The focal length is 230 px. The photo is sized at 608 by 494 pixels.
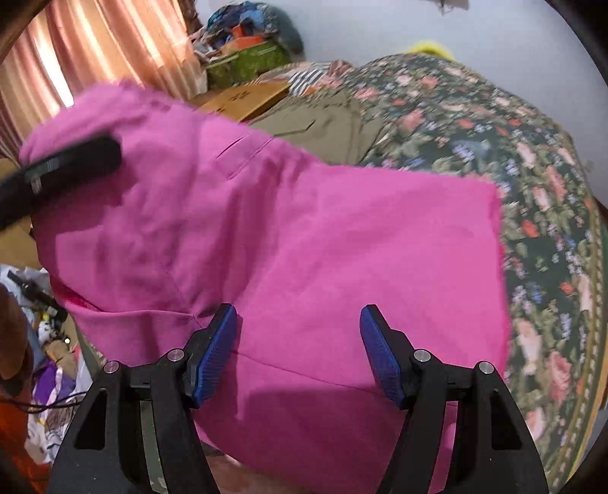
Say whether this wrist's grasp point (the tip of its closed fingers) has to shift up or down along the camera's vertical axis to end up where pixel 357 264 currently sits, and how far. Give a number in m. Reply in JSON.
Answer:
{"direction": "up", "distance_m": 0.030}

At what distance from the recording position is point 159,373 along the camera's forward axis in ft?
0.197

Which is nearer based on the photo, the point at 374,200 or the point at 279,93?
the point at 374,200

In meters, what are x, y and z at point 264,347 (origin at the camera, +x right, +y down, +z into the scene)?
(-0.016, 0.046, 0.108)

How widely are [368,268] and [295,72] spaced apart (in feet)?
3.430

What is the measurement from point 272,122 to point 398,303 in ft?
1.118

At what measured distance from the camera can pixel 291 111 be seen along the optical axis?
35.1cm

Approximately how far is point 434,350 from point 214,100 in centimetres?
101.2

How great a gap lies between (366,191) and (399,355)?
0.127 meters

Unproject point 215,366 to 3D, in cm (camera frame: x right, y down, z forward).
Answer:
(-3.1, 4.3, 7.7)

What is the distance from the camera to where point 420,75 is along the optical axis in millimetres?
396

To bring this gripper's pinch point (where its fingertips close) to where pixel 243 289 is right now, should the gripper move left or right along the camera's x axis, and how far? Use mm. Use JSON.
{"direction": "left", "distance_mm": 32}

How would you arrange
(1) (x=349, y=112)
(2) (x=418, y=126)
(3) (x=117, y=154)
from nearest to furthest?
(3) (x=117, y=154) → (2) (x=418, y=126) → (1) (x=349, y=112)

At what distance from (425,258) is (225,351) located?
0.389 ft

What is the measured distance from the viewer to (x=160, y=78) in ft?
3.513

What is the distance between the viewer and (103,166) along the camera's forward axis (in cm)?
6.2

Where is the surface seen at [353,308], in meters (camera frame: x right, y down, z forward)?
(0.029, 0.029, 0.117)

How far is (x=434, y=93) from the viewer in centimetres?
35.6

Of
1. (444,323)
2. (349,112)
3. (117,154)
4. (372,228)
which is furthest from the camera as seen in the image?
(349,112)

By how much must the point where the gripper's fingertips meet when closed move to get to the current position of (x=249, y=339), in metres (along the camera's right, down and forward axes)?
(-0.025, 0.007, -0.018)

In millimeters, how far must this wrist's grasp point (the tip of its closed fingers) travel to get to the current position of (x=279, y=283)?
23

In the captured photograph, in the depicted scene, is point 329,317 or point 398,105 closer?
point 329,317

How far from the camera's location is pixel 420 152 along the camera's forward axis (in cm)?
26.0

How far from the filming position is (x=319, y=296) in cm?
12.3

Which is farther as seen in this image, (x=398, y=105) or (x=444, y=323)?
(x=398, y=105)

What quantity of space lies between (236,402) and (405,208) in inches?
6.29

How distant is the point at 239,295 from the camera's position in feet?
0.424
